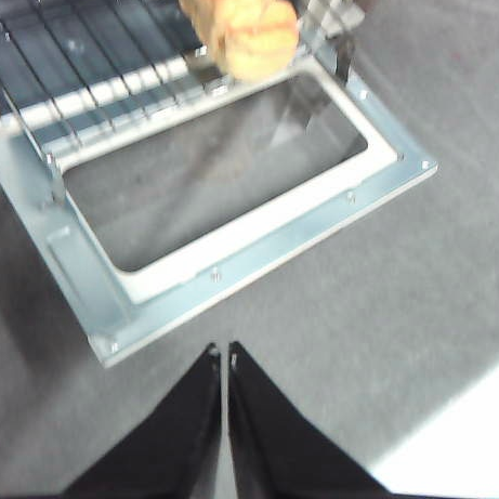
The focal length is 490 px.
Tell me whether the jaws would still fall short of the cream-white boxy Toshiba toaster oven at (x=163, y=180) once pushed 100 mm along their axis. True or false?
true
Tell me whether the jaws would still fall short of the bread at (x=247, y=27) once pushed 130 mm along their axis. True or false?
true
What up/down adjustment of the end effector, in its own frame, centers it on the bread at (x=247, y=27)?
up 88 mm
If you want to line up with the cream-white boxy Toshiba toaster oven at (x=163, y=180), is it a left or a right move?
left
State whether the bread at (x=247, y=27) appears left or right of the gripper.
right
